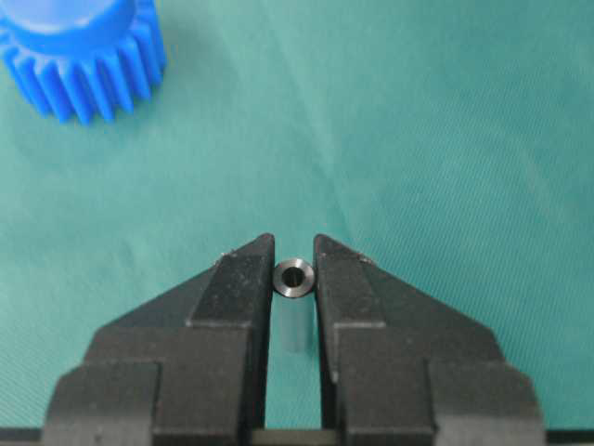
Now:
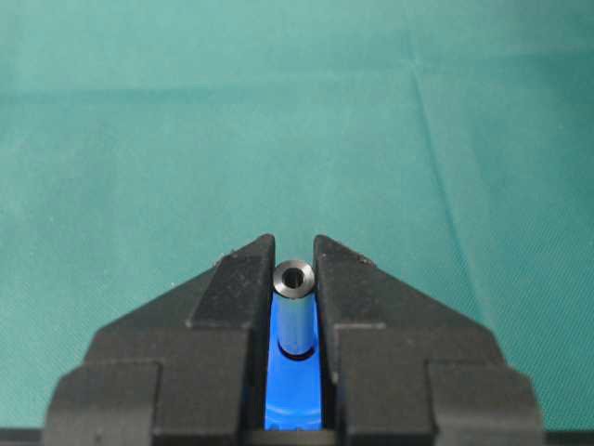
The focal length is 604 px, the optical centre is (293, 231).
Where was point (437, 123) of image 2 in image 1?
out of view
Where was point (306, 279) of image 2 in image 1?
moved
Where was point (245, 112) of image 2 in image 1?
out of view
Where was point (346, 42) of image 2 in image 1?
out of view
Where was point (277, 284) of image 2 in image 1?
moved
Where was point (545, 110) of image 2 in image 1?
out of view
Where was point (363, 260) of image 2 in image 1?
on the gripper
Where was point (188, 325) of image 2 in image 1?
on the gripper
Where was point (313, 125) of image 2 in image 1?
out of view
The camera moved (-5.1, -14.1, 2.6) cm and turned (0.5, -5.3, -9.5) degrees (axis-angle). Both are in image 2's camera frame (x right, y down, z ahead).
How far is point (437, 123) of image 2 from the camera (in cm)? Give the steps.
Same point in image 1: out of view, so can't triangulate
Depth by eye ≈ 31.6 cm
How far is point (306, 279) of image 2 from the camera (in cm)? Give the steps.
Same point in image 1: it moved, so can't triangulate
Depth by eye ≈ 14.7 cm
